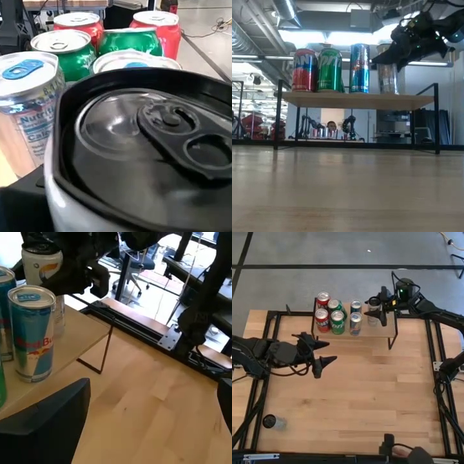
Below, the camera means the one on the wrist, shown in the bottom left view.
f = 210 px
Question: Give me the range from the camera to the blue cans located at (x=31, y=328).
Answer: 25.0 cm

Question: how much to nudge the hand left or right for the blue cans located at (x=31, y=328)
Answer: Left 13.4 cm

